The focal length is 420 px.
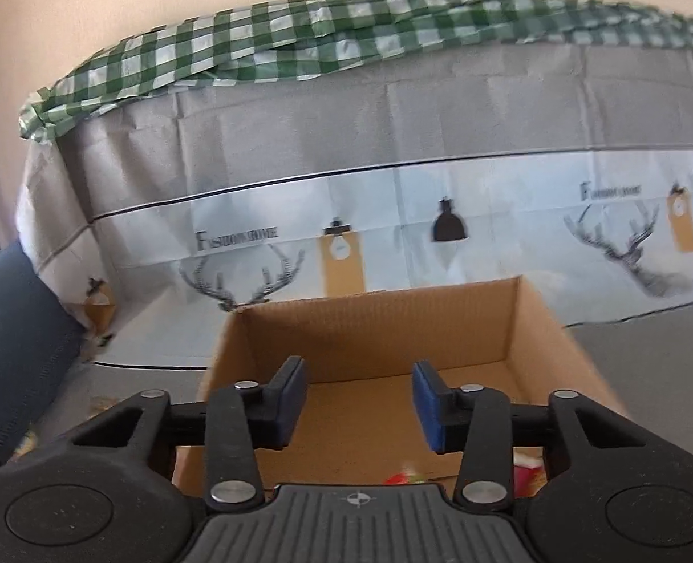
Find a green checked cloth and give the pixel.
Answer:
(364, 29)

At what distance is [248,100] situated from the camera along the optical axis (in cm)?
57.5

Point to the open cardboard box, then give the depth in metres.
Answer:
(393, 331), 0.404 metres

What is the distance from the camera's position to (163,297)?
2.066 ft

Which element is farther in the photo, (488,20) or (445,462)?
(488,20)

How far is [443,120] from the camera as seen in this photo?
593 millimetres

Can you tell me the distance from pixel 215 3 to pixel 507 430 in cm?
80.1

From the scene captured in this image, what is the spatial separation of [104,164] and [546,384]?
0.67 meters

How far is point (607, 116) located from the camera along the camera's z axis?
1.898ft

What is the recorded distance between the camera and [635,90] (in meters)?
0.57

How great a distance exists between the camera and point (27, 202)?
52.5 centimetres

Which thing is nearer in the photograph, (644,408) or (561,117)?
(644,408)

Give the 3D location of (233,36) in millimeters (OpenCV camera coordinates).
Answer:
(-172, -364, 546)

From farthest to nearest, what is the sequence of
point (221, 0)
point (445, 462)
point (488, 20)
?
point (221, 0) > point (488, 20) > point (445, 462)

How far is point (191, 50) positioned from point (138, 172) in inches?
8.04

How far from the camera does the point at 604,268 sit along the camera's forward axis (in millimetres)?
575

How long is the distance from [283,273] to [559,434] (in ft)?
1.93

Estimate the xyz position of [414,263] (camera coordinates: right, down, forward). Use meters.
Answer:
(0.100, -0.027, 0.627)

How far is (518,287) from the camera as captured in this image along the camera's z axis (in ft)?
1.25
